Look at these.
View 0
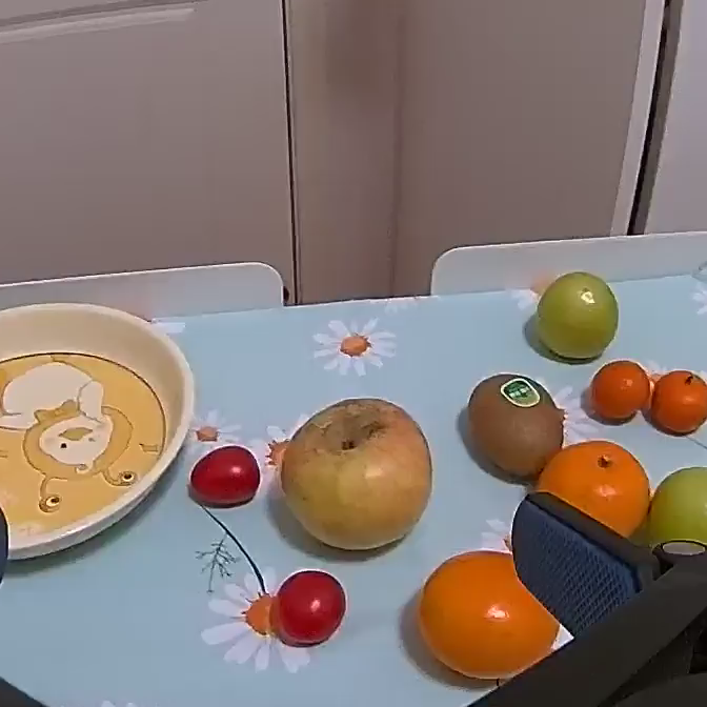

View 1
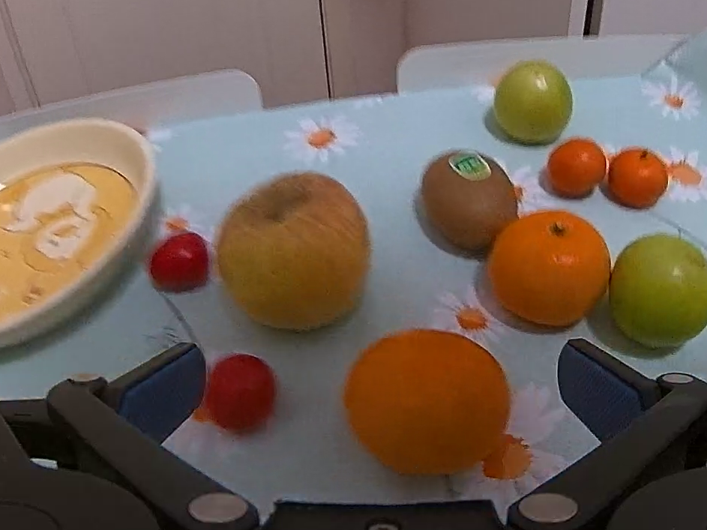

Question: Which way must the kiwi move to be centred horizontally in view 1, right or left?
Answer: left

